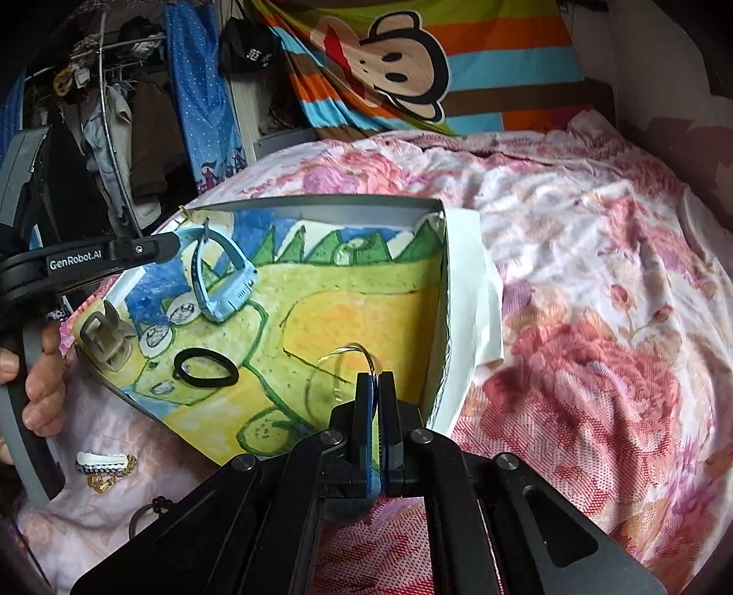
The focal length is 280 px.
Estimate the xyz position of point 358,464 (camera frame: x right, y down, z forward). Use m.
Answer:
(-0.003, 0.044, 0.071)

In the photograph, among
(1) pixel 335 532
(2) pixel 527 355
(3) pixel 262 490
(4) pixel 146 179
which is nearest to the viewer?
(3) pixel 262 490

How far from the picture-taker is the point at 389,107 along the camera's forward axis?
1082mm

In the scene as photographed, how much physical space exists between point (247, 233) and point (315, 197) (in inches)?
3.62

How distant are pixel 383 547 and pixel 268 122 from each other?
1.61m

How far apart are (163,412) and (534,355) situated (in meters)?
0.24

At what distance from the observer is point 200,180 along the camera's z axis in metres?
0.88

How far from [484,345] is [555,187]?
0.52 metres

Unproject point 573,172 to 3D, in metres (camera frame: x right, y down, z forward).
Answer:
(0.628, -0.419, 0.616)

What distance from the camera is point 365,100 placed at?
106.3cm

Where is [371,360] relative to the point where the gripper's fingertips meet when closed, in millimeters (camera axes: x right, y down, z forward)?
(1, -4, 47)

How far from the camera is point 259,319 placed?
0.21 meters

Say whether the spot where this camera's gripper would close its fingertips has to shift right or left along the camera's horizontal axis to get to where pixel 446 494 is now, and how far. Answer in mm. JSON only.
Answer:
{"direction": "right", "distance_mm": 18}

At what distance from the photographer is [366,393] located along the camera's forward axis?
0.10m

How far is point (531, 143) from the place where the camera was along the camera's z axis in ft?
2.81

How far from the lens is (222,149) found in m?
0.92

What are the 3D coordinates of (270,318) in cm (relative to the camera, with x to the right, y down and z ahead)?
(-7.7, 0.8, 21.4)

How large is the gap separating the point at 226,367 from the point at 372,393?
0.417 feet

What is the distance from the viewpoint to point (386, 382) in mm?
112

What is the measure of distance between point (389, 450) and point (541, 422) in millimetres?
96

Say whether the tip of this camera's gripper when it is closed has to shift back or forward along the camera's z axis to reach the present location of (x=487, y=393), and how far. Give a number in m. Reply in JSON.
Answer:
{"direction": "forward", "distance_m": 0.027}

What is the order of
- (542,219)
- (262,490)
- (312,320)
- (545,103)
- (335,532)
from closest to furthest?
(262,490) → (335,532) → (312,320) → (542,219) → (545,103)

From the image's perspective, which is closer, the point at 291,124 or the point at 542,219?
the point at 542,219

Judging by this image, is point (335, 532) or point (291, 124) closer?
point (335, 532)

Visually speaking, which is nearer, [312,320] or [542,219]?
[312,320]

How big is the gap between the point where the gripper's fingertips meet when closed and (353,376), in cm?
4.3

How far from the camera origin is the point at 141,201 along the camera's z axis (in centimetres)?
74.3
